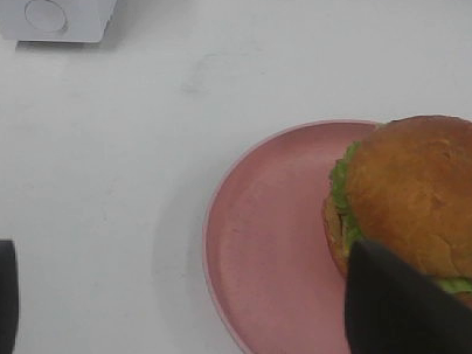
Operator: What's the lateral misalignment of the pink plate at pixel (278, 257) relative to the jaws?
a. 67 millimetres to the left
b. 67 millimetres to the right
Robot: b
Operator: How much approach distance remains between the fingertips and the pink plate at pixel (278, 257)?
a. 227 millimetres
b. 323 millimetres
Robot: a
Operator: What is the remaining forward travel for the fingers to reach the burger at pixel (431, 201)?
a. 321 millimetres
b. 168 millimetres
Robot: b
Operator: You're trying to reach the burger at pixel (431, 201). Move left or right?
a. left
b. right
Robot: b
